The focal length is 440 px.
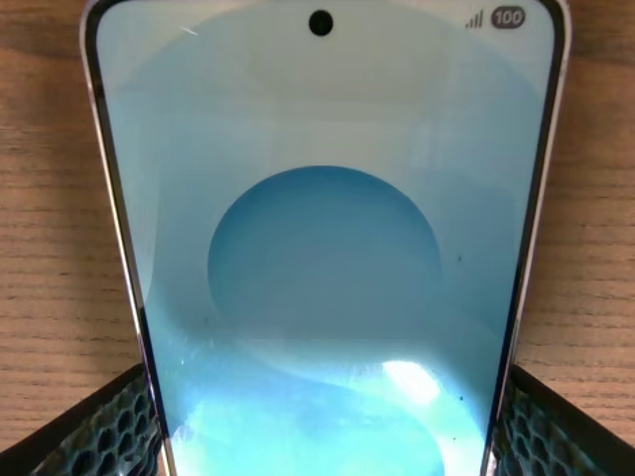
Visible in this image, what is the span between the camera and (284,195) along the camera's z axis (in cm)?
6.8

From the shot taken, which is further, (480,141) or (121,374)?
(121,374)

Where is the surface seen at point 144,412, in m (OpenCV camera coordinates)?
(-0.034, 0.035, 0.087)

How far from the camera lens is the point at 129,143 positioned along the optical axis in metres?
0.066

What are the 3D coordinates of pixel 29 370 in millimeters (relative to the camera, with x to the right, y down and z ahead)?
(-62, 29, 94)

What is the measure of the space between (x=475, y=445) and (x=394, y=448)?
0.053 ft

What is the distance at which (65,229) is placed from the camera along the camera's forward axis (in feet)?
0.268

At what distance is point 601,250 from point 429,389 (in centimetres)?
4.2

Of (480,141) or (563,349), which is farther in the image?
(563,349)

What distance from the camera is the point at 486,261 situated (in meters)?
0.072

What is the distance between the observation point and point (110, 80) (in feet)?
0.208

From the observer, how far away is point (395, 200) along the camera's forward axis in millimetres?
68

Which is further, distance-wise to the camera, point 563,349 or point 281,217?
point 563,349

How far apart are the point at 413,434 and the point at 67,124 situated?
3.36 inches

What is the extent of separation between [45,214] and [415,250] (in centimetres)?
6.7

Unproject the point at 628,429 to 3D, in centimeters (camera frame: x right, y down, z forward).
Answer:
(7.1, 4.4, 10.0)

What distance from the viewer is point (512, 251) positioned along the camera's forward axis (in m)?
0.071

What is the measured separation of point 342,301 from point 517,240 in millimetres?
30

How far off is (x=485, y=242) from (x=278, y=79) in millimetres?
41

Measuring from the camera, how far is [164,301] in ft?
0.249

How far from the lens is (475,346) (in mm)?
78
